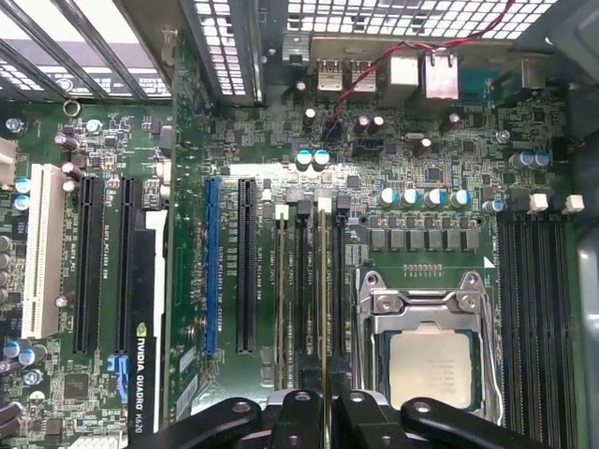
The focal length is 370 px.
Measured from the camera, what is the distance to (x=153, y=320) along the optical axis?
127mm

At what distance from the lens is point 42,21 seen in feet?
0.447

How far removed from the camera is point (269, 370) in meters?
0.193

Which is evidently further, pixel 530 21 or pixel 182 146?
pixel 530 21

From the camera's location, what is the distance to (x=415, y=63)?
184 mm

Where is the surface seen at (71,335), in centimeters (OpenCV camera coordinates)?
(-11.8, 5.5, 19.1)

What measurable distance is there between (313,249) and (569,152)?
0.520 ft

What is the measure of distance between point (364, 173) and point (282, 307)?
0.281 feet

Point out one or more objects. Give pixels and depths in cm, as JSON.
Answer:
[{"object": "processor socket", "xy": [430, 366], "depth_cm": 19.2}]

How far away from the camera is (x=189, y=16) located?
0.130 metres

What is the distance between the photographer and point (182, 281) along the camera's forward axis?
142mm

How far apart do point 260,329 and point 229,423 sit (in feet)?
0.324

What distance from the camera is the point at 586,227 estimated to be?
0.206 meters

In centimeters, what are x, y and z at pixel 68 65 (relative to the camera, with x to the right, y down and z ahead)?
(-10.4, -7.5, 16.6)

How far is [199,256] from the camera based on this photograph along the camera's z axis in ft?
0.546

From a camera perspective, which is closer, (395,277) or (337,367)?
(337,367)

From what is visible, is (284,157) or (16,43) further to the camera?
(284,157)

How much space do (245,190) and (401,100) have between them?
9.7 centimetres
